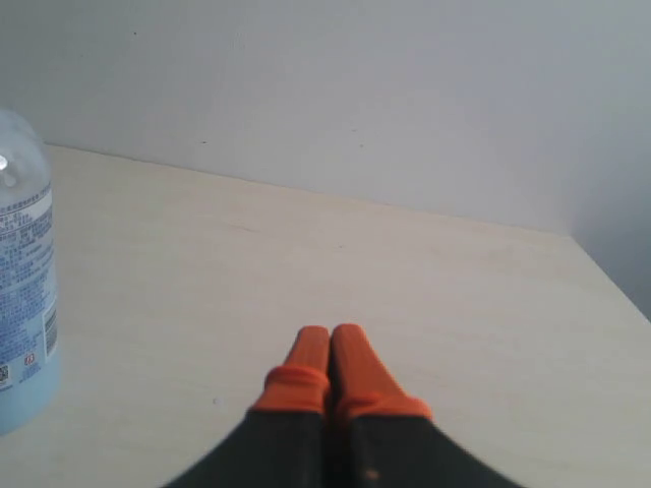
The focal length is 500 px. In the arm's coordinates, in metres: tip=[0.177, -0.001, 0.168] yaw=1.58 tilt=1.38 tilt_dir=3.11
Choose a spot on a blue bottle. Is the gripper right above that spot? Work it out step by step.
Blue bottle: at (22, 276)
Going straight down, the gripper lands: below the picture
Error right in the picture ≈ -0.136 m
Error up in the picture ≈ 0.119 m
Picture right, in the arm's axes = (cos(yaw), sin(yaw)) = (cos(1.58), sin(1.58)) = (-0.009, 1.000)
Picture up, in the arm's axes = (-sin(yaw), cos(yaw)) = (-1.000, -0.009)
Move = error right × picture right + error up × picture up = -0.136 × (-0.009, 1.000) + 0.119 × (-1.000, -0.009) = (-0.118, -0.137) m
Target = tip + move = (0.177, -0.001) + (-0.118, -0.137) = (0.059, -0.138) m
Length of the move = √((-0.118)² + (-0.137)²) = 0.181 m
Lined up (within 0.02 m)? 0.181 ≥ 0.02, so no
